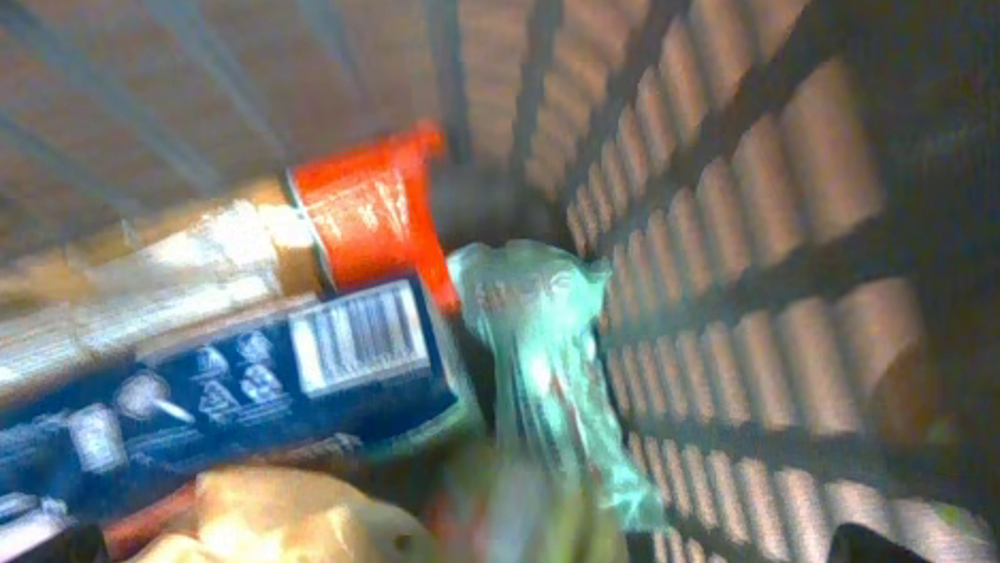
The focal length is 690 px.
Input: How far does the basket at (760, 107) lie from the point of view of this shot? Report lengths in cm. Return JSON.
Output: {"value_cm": 13.4}
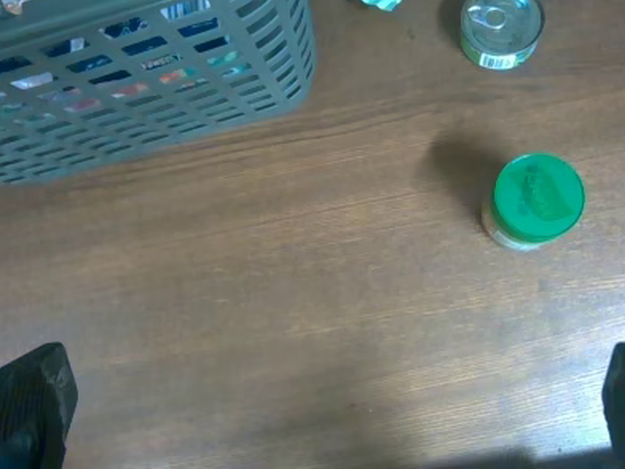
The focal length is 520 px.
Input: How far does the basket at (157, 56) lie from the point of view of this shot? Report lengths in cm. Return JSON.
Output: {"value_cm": 31.5}
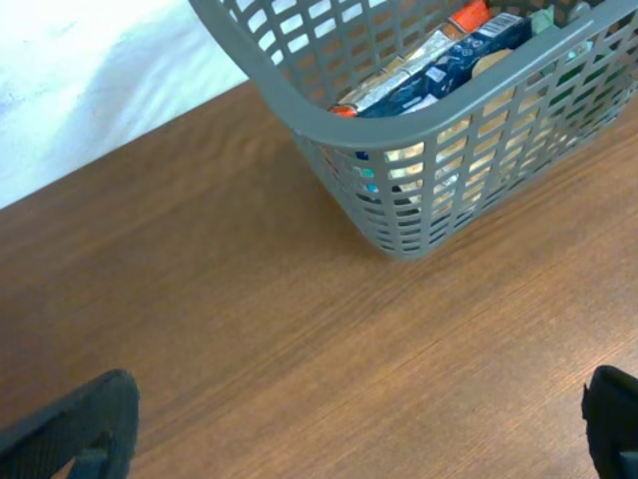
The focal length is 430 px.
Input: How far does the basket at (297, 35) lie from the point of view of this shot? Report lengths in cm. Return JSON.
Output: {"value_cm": 45.1}
